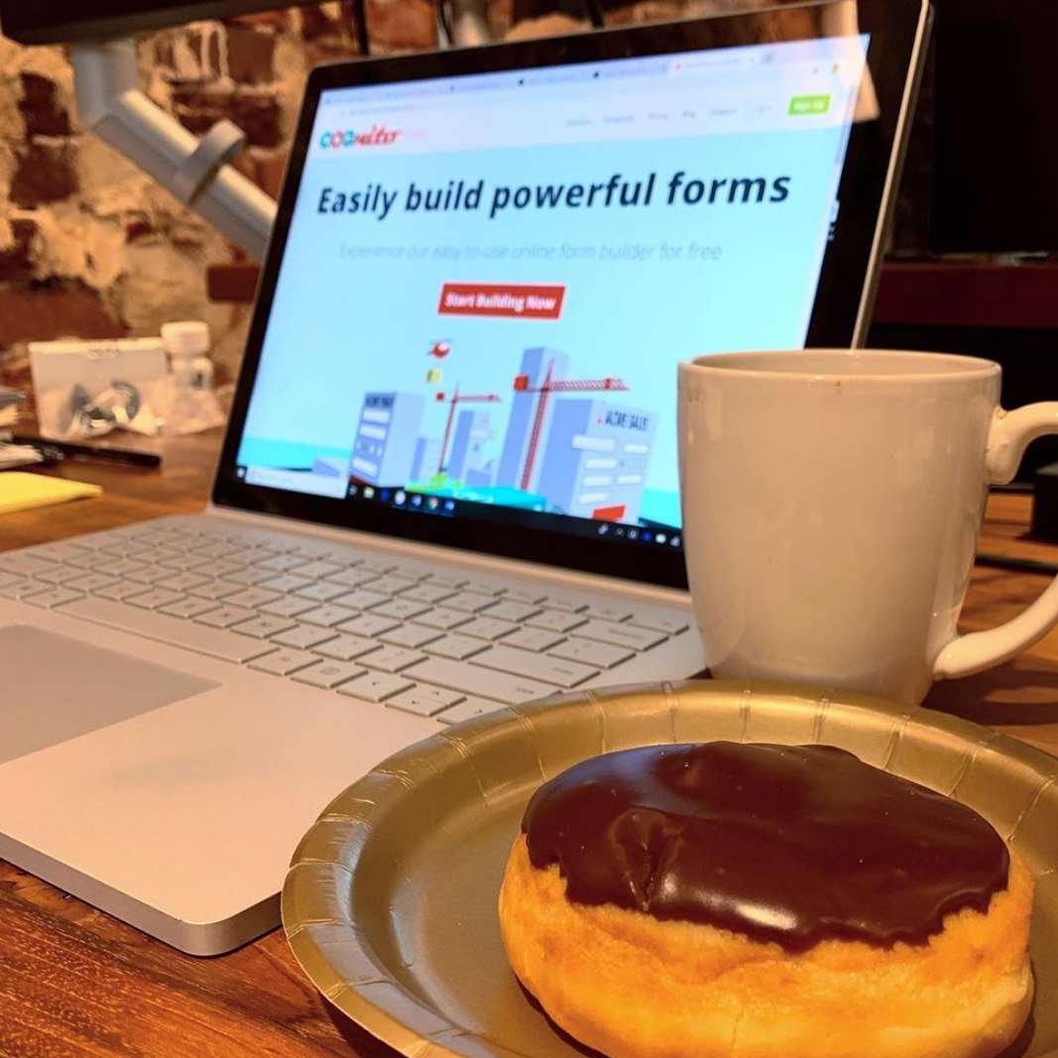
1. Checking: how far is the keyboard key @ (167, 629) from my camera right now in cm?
around 61.3 cm
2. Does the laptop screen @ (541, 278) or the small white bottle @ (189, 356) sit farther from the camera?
the small white bottle
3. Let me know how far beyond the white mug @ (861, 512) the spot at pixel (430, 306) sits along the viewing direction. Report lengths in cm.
around 20.4 cm
